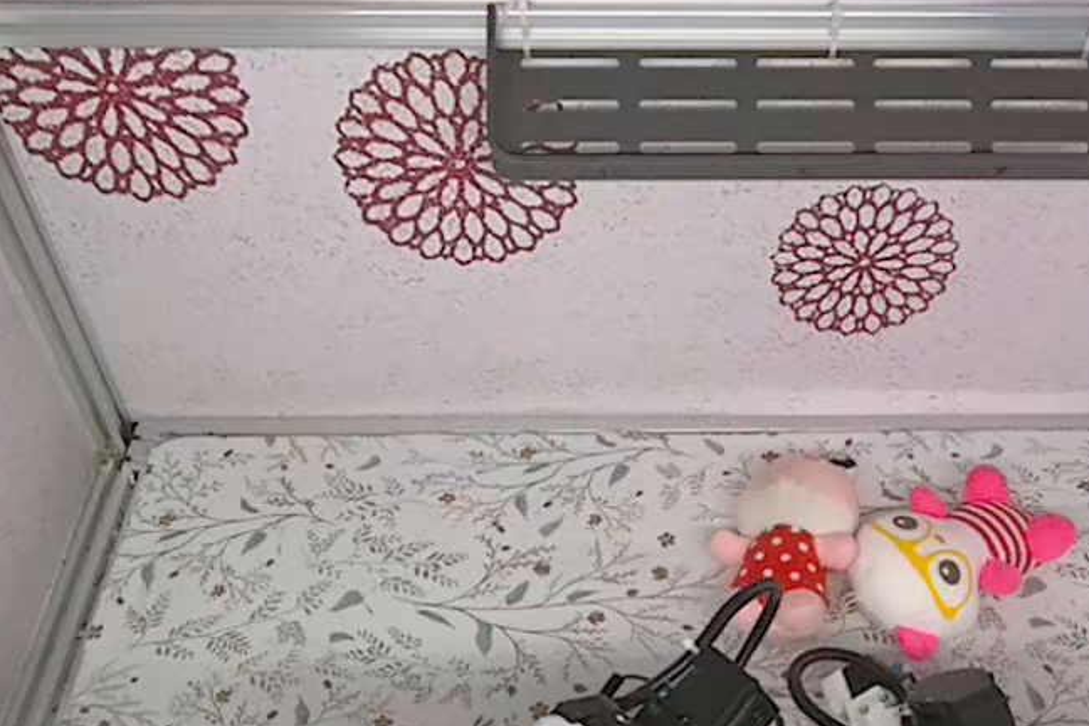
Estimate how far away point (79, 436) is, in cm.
124.4
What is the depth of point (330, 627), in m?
1.09
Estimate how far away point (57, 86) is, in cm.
100.2
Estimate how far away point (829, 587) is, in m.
1.06
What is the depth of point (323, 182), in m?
1.07
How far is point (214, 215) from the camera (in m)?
1.10
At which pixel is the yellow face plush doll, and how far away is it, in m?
(923, 568), 1.023 m
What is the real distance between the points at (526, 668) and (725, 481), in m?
0.28
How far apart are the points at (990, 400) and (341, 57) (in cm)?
69.6
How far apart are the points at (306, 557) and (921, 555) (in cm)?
54.7
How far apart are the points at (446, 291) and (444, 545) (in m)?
0.24
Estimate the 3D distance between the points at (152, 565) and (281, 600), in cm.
13.2
